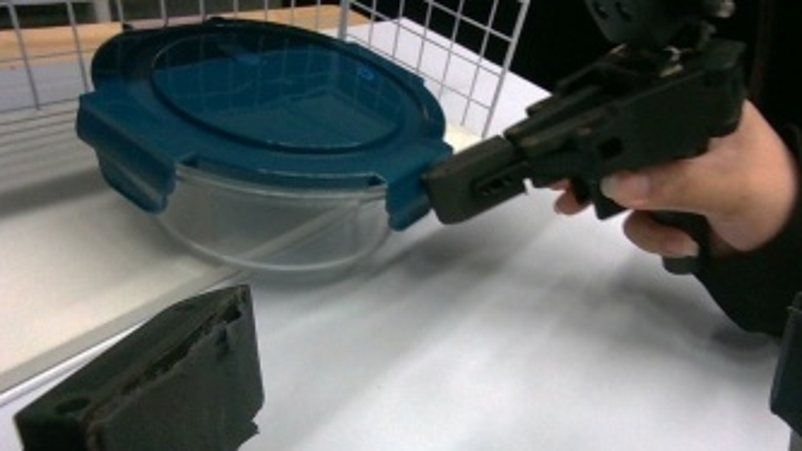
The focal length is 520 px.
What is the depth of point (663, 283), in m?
0.358
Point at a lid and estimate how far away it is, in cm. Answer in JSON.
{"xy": [263, 102], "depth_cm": 24.4}
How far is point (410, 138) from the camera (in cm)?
24.1
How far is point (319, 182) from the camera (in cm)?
19.9
